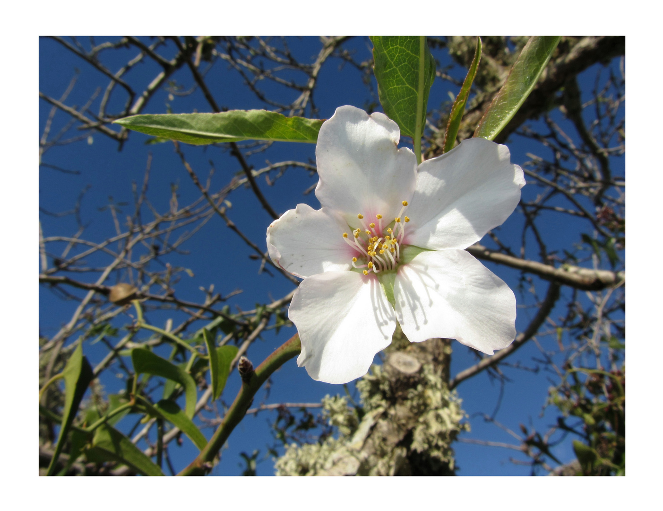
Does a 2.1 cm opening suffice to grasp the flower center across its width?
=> Yep.
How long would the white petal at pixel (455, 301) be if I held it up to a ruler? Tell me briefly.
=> Around 1.8 cm, longest side.
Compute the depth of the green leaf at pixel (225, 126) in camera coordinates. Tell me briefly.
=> Approximately 6.6 cm.
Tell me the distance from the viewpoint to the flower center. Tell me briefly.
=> Depth: 7.0 cm.
